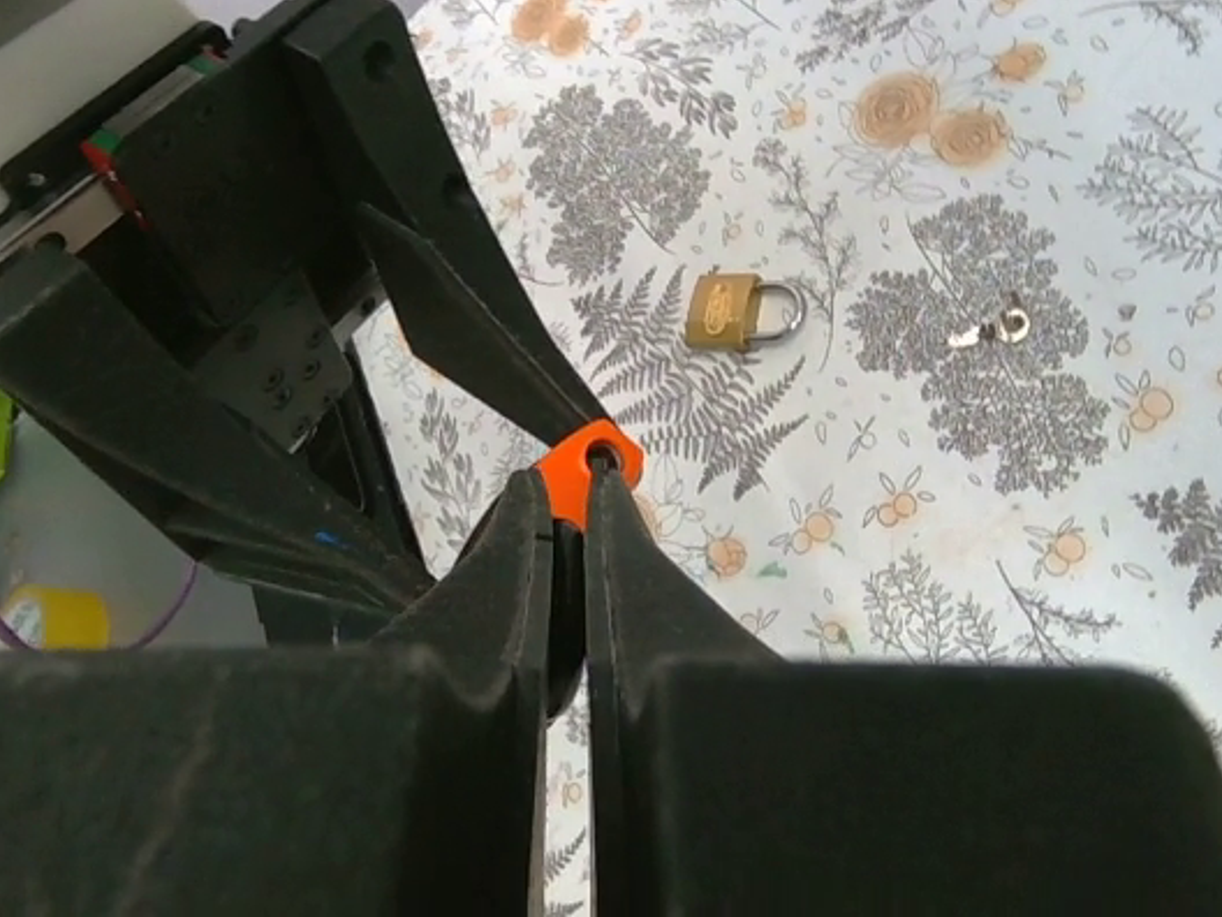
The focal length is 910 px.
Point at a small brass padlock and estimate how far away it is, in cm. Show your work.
Location: (730, 297)
Opposite edges: (688, 312), (804, 312)
Size in pixels = 804 - 688 = 116 px
Physical size ≈ 5.5 cm
Depth = focal length × physical size / size in pixels = 910 × 5.5 / 116 = 43.1 cm
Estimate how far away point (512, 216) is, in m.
0.556
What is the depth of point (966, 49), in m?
0.413
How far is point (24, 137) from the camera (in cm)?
15.3
